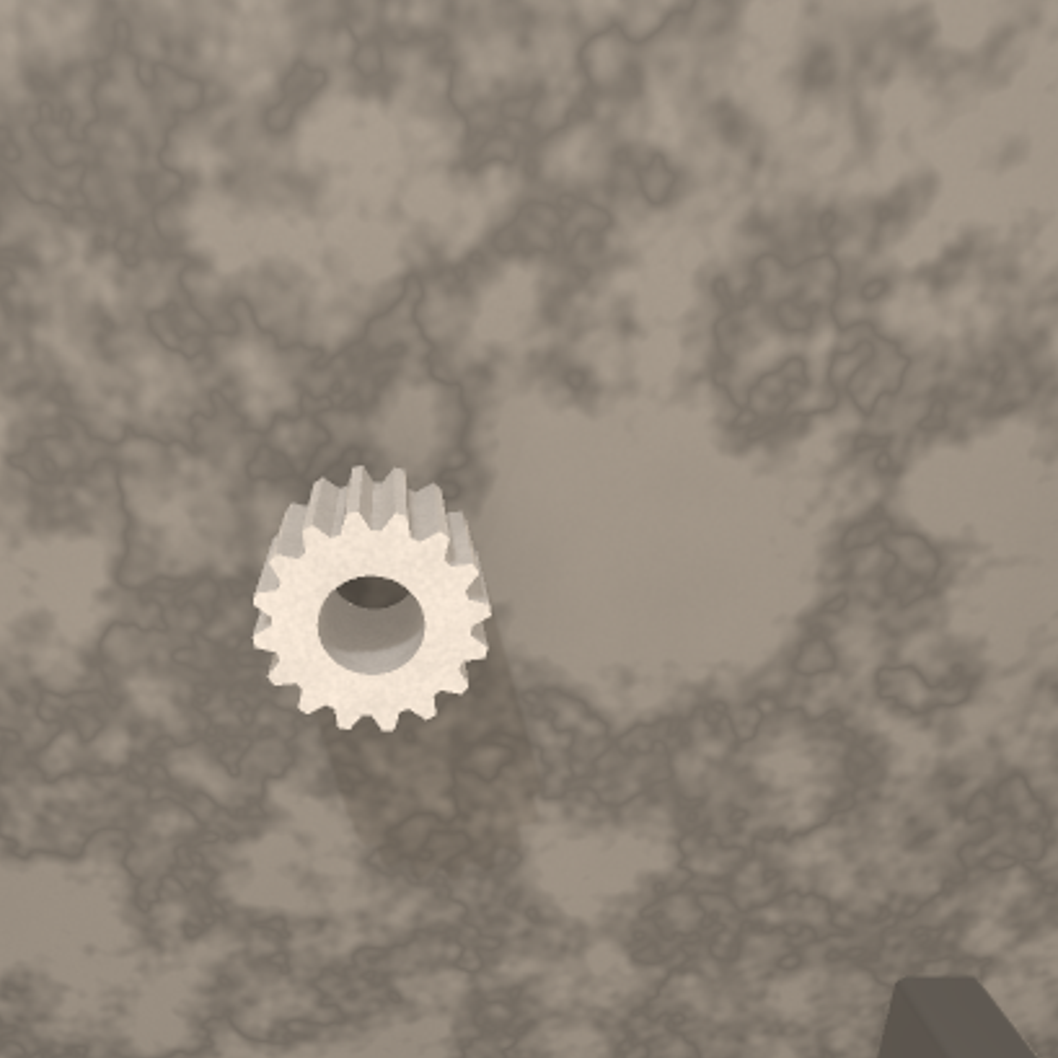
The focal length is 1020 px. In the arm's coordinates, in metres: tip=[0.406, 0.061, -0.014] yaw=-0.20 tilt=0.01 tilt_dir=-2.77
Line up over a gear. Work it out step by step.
Gear: at (371, 640)
Spot straight below the gripper: (382, 728)
Offset right in the picture ≈ -0.002 m
Offset up in the picture ≈ 0.020 m
Picture right, in the arm's axes = (cos(yaw), sin(yaw)) = (cos(-0.20), sin(-0.20)) = (0.980, -0.199)
Picture up, in the arm's axes = (-sin(yaw), cos(yaw)) = (0.199, 0.980)
Move = offset right · picture right + offset up · picture up = -0.002 · (0.980, -0.199) + 0.020 · (0.199, 0.980) = (0.002, 0.020) m
Goal = tip + move = (0.406, 0.061) + (0.002, 0.020) = (0.408, 0.081) m
Length of the move = √(0.002² + 0.020²) = 0.02010 m
Lined up already (within 0.02 m)? 0.02010 ≥ 0.02, so no
